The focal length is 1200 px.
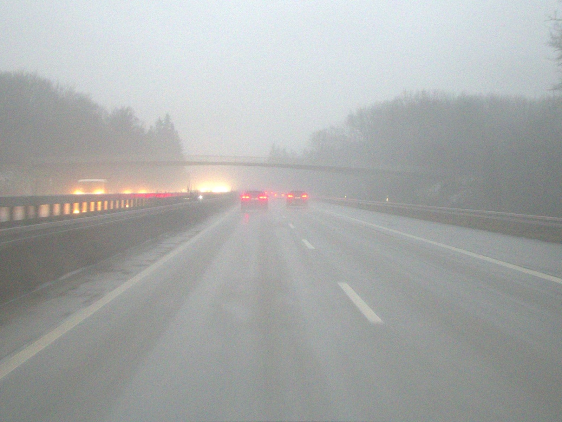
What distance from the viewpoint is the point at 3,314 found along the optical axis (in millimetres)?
13791

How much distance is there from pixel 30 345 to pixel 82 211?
1685 centimetres

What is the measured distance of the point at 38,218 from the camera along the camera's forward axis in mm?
22504

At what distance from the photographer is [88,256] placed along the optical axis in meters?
21.7

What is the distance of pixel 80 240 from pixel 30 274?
6761 millimetres

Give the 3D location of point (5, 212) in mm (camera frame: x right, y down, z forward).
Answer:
(-4553, 34, 19879)

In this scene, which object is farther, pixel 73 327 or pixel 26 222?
pixel 26 222

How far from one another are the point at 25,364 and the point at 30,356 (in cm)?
36

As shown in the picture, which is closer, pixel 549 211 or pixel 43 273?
pixel 43 273

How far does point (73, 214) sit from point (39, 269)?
10.3m

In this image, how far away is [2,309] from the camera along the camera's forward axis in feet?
45.2

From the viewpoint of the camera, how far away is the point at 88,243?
22.5 metres

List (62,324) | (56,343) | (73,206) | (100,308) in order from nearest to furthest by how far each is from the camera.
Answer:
1. (56,343)
2. (62,324)
3. (100,308)
4. (73,206)

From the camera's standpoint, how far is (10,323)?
521 inches

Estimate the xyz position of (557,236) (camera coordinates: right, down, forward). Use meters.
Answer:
(8.52, 0.78, 37.00)

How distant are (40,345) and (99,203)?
64.1ft

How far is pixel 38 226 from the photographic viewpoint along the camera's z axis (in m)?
22.8

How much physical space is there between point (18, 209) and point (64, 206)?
397 cm

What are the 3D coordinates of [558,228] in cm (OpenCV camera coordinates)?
(852, 53, 3691)

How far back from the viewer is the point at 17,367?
1025 centimetres

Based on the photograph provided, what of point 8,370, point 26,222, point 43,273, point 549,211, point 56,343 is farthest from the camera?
point 549,211

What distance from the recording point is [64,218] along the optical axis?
25.4 metres

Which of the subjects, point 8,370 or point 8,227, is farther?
point 8,227
